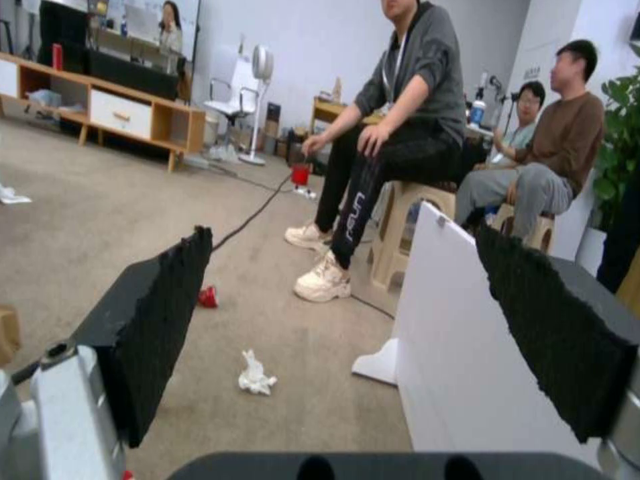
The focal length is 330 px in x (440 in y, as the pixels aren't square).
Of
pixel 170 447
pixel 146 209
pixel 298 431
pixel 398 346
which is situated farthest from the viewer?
pixel 146 209

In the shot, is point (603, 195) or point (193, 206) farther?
point (603, 195)

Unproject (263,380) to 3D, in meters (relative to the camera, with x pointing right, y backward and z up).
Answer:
(-0.143, -0.825, -0.268)

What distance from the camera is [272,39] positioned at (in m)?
5.161

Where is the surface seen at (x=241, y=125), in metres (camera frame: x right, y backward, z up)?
(-1.091, -4.526, 1.193)

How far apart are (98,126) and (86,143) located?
263 millimetres

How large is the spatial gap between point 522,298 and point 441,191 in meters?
1.557

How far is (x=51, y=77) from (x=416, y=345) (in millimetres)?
3011

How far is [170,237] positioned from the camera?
1.483 meters

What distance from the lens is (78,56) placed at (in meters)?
2.548

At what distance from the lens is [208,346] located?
919mm

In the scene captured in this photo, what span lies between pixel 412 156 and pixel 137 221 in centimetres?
128.9

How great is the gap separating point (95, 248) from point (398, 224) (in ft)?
4.178

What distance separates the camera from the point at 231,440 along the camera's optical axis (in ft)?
2.239

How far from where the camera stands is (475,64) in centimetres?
507.3

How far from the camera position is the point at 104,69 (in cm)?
256.6

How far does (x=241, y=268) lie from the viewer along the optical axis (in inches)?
55.36

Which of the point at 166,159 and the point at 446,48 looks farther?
the point at 166,159

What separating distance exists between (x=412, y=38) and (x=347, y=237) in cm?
76.7

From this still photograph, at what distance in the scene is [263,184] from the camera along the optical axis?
298.1cm

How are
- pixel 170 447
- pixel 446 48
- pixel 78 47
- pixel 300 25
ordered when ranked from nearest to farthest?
1. pixel 170 447
2. pixel 446 48
3. pixel 78 47
4. pixel 300 25

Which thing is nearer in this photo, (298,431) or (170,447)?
(170,447)

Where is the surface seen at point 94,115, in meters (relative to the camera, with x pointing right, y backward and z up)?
(-1.667, -2.397, 0.688)
